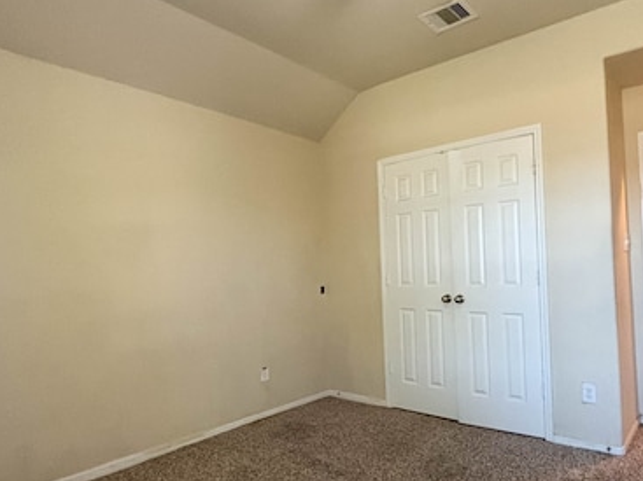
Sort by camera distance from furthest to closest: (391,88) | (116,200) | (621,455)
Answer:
(391,88) → (116,200) → (621,455)

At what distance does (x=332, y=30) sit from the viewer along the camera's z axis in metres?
3.19

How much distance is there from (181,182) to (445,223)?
2.09 meters

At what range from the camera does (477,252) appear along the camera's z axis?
3.38m

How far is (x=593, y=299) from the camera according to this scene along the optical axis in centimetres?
281

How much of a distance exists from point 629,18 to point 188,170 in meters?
3.19

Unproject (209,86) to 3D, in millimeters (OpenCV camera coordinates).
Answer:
(-829, -1157, 3575)

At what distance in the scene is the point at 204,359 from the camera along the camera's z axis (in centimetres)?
360

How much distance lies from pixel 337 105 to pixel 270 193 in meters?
1.03

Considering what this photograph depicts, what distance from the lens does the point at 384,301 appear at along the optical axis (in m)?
4.03

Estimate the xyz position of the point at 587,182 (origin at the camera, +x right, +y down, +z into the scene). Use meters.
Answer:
(1.76, -0.38, 2.87)

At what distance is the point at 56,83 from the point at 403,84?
2553mm

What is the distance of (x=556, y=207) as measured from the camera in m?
2.99

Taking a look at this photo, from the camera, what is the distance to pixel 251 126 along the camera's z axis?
13.4ft

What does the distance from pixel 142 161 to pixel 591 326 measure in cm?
329

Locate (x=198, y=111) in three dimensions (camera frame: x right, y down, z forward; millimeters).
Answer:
(-948, -1013, 3727)

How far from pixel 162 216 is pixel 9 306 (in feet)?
3.61

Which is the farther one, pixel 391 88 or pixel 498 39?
pixel 391 88

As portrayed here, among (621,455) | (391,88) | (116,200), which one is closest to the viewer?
(621,455)

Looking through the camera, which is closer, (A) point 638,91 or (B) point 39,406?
(B) point 39,406

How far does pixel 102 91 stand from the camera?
10.6 ft

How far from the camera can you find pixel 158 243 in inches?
135
